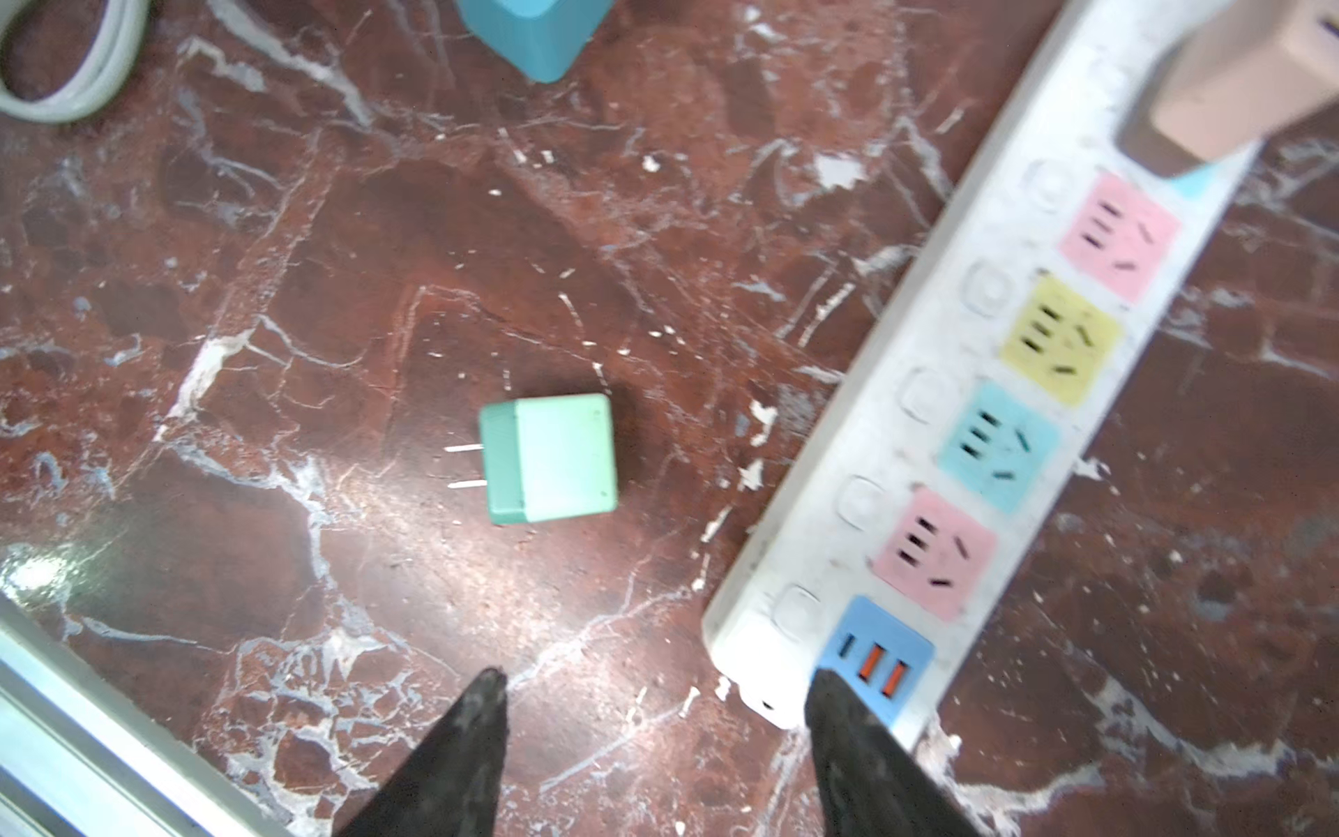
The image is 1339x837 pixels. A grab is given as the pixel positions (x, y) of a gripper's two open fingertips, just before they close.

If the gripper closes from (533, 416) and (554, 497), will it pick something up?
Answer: No

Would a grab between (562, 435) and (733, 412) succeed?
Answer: No

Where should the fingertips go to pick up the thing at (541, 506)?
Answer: [[470, 465], [644, 444]]

